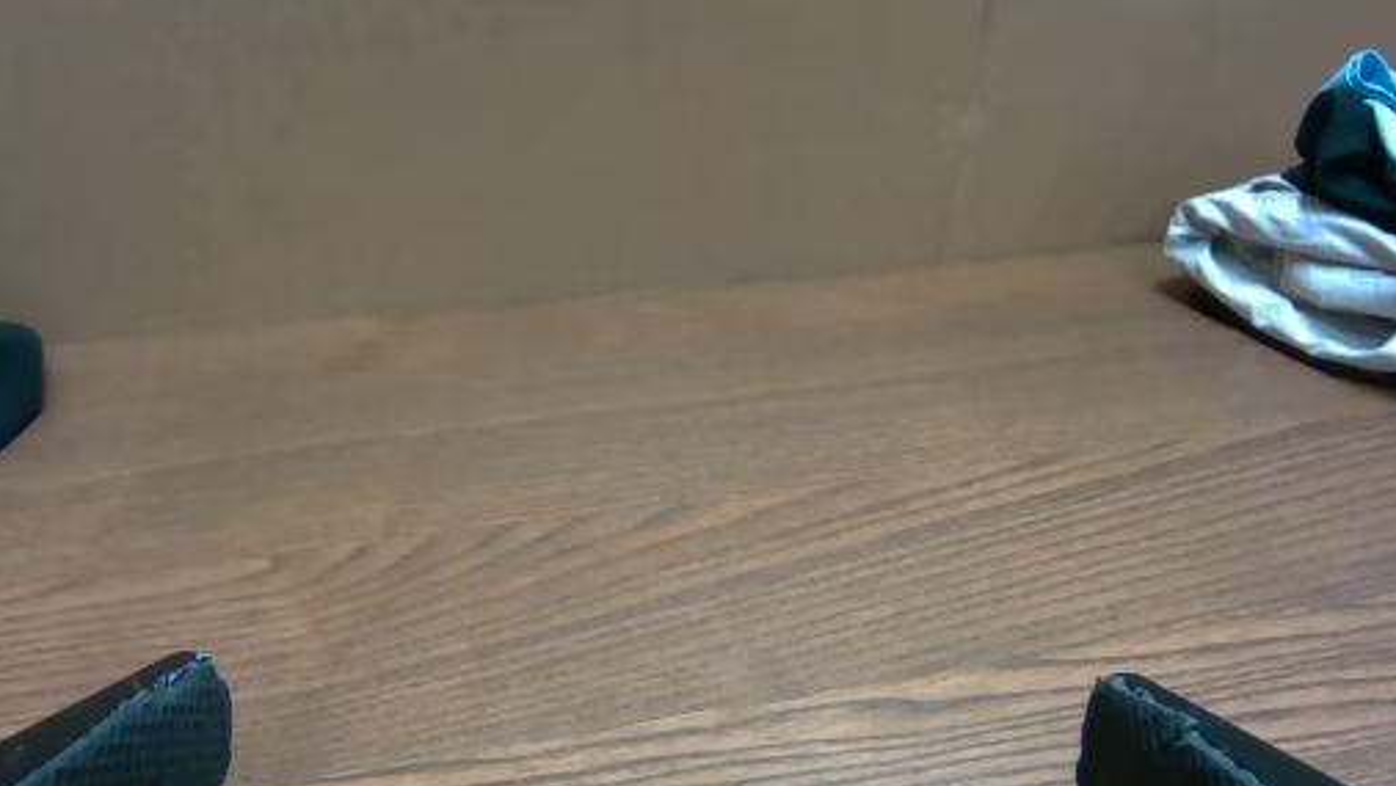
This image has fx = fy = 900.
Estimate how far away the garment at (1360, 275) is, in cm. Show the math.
Actual size: about 7.5 cm
Edge pixels: (1329, 359), (1378, 231)
Apparent size = sqrt((1378 - 1329)^2 + (359 - 231)^2) = 137 px
Distance = focal length * actual size / apparent size = 900 * 7.5 / 137 = 49.3 cm
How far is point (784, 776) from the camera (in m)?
0.288
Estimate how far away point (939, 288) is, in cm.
63.2
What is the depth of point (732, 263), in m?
0.638
